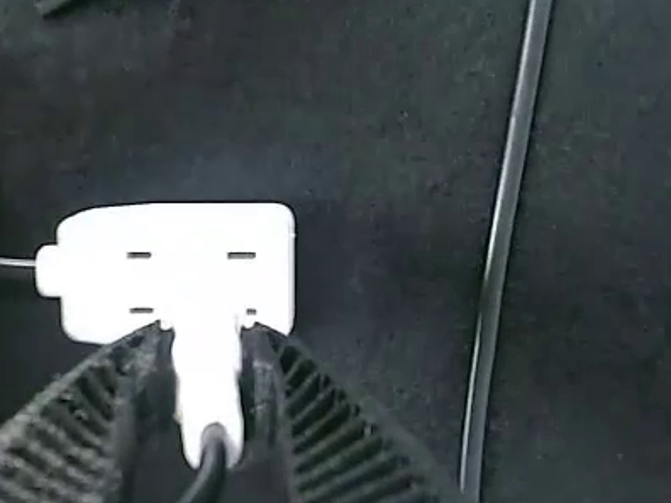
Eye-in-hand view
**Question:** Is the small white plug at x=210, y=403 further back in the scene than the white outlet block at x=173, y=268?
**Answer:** no

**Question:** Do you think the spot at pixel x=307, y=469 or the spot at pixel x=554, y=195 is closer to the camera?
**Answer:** the spot at pixel x=307, y=469

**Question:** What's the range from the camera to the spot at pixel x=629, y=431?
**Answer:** approx. 176mm

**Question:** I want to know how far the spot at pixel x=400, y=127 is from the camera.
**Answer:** approx. 168mm

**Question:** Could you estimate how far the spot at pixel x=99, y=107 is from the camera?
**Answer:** approx. 172mm

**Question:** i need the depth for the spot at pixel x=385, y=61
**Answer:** approx. 165mm

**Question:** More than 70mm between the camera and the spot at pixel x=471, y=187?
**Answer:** yes

